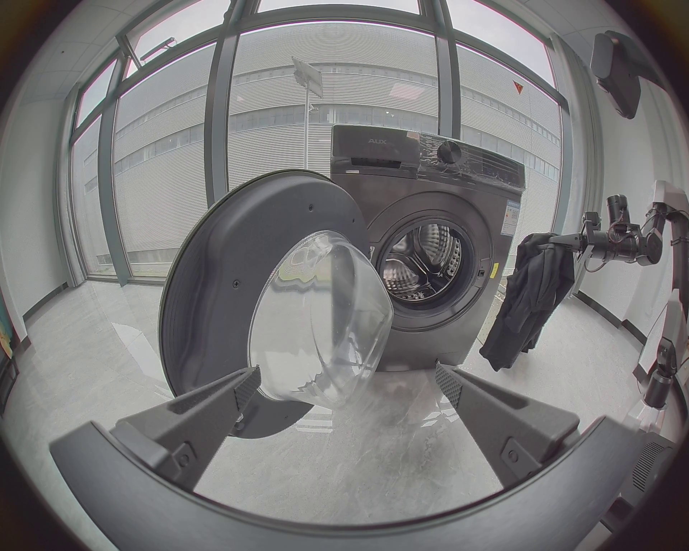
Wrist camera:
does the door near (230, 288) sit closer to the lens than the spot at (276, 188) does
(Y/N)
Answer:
Y
